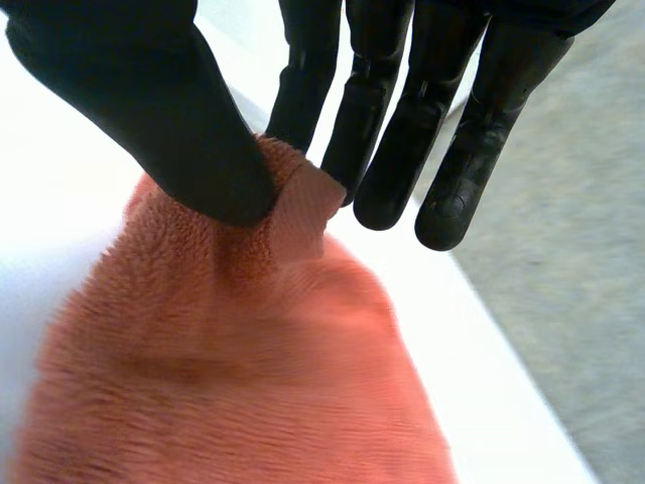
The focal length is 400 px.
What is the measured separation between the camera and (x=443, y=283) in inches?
22.62

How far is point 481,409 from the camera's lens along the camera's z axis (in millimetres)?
403

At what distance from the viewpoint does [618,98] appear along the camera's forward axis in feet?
1.97

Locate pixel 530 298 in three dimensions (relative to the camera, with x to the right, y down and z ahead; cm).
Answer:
(31.7, 9.0, 59.1)

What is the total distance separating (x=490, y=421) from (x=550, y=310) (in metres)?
0.25

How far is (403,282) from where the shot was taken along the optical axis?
47.5cm

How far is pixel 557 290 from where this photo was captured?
1.868 feet

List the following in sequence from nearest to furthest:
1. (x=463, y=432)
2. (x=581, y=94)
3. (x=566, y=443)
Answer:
(x=463, y=432), (x=566, y=443), (x=581, y=94)

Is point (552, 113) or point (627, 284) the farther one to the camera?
point (552, 113)

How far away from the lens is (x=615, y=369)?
493mm

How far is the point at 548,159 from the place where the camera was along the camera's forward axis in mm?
644

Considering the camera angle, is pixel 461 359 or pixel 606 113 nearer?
pixel 461 359

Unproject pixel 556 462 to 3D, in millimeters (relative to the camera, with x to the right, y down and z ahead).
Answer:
(264, 248, 436)

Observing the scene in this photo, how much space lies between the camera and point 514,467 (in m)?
0.37

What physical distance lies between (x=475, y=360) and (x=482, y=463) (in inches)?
5.75

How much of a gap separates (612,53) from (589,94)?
0.07 m

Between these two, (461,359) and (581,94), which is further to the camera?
(581,94)

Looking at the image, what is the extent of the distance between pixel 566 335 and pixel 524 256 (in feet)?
0.43

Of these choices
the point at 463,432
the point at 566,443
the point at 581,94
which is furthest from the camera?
the point at 581,94

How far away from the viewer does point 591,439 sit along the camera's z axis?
1.595ft

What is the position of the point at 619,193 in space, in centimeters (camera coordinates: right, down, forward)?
(42.5, -6.5, 55.7)

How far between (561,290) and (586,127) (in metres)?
0.27

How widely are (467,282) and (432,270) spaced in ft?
0.39
